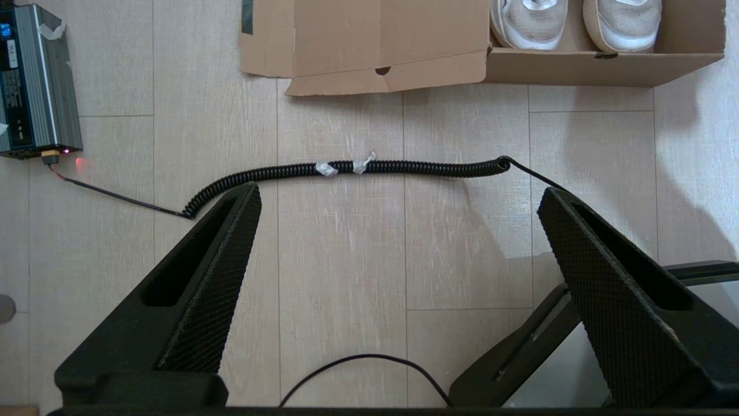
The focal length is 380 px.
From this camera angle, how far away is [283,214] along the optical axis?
0.627 meters

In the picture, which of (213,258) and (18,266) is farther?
(18,266)

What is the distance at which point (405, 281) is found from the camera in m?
0.623

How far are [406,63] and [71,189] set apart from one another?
59.9 centimetres

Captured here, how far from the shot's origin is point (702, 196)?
619 mm

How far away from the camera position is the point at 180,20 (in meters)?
0.634

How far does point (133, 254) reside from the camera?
24.90 inches

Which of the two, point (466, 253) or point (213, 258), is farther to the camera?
point (466, 253)

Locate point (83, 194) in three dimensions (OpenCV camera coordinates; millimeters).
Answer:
(-489, -31, 634)

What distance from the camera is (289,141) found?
2.072 ft

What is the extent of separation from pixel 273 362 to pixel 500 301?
39.0 centimetres

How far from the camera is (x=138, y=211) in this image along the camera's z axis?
632 millimetres

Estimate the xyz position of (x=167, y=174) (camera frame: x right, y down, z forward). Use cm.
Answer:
(-34.4, -6.5, 63.2)

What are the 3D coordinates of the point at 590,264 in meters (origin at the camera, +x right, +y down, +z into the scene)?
(0.061, 0.014, 0.102)

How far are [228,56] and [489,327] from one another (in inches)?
24.86

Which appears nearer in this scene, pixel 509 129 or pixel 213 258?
pixel 213 258

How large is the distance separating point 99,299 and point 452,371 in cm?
61.1

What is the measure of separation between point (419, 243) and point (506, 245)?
0.145 meters

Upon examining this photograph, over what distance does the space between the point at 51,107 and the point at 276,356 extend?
20.95 inches

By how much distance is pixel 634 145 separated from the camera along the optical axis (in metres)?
0.622

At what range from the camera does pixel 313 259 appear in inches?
24.61
